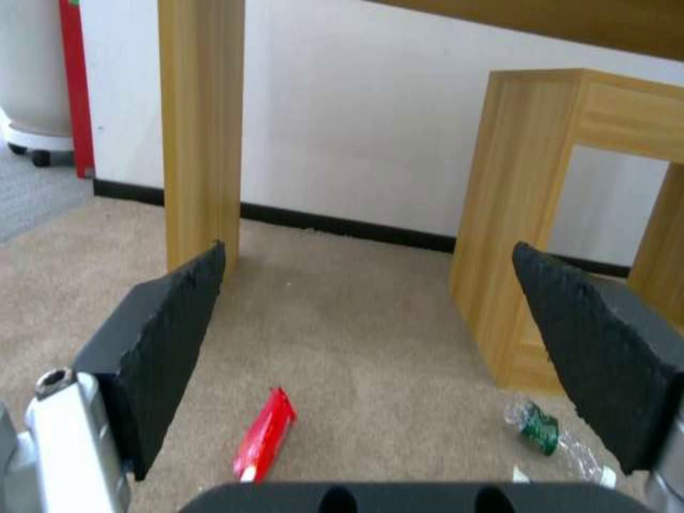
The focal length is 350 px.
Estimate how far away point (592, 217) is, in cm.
126.3
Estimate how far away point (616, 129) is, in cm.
58.9
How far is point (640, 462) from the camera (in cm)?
7.9
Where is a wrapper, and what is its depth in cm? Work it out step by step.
Position in the image: (265, 434)
Opposite edges: (248, 428), (281, 444)
Size in the image = sqrt((281 - 248)**2 + (444 - 428)**2) = 37 px
Physical size ~ 5.1 cm
Depth = focal length * physical size / size in the image = 350 * 5.1 / 37 = 48.2 cm
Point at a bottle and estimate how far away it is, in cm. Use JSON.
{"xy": [545, 430], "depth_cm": 57.0}
